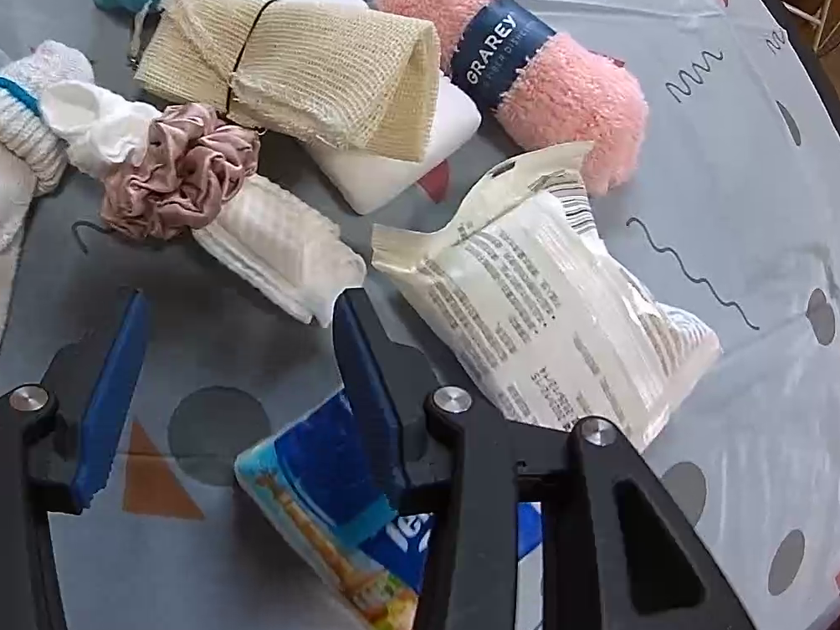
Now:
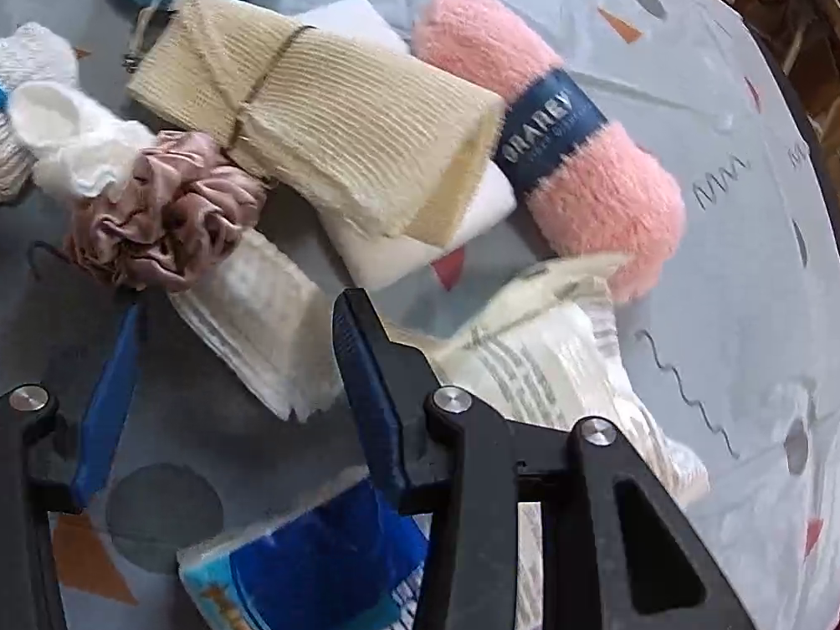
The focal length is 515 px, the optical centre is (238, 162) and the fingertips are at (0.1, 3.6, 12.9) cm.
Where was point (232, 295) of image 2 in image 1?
[246, 224]
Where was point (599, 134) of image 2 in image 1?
[547, 45]
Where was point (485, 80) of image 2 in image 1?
[436, 18]
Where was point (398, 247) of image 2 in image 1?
[380, 167]
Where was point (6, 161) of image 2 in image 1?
[45, 156]
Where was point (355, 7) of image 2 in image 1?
out of view
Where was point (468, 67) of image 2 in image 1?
[420, 10]
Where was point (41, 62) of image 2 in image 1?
[61, 70]
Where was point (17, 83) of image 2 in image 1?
[45, 87]
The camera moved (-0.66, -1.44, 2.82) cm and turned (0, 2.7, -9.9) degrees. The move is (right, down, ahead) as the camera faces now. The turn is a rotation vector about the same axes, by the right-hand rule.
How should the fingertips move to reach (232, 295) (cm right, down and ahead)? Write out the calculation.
Match in image 1: (246, 224)
Lens distortion: small
Without the rotation = (246, 224) rotated by (0, -2.7, 9.9) degrees = (211, 222)
Parallax in y = 222 - 295 = -73 px
Pixels from centre = 222 - 162 = 60 px
Depth = (focal length * move down - pixels from centre * move ahead) / parallax = (515 * (-1.44) - 60 * 2.82) / (-73) = (-741.6 - 169.2) / (-73) = -910.8 / (-73) = 12.5 cm
Right of the camera = (x - centre x) * depth / focal length = (232 - 238) * 12.5 / 515 = -0.1 cm
Down from the camera = (y - centre y) * depth / focal length = (295 - 162) * 12.5 / 515 = 3.2 cm
From the fingertips = (right, down, depth) - fingertips = (-0.1, 3.2, 12.5) - (0.1, 3.6, 12.9) = (-0.2, -0.4, -0.4) cm
If I closed now, would that point be between the fingertips? yes
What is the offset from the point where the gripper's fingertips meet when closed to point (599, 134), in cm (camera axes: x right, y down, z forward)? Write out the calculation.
Match in image 1: (547, 45)
Lens distortion: too large to triangulate
Estimated depth ~ 13.7 cm
Right of the camera ~ 11.7 cm
Down from the camera ~ -0.9 cm
From the fingertips = (right, down, depth) - fingertips = (11.7, -0.9, 13.7) - (0.1, 3.6, 12.9) = (11.6, -4.5, 0.8) cm
If I closed now, would that point be between the fingertips? no
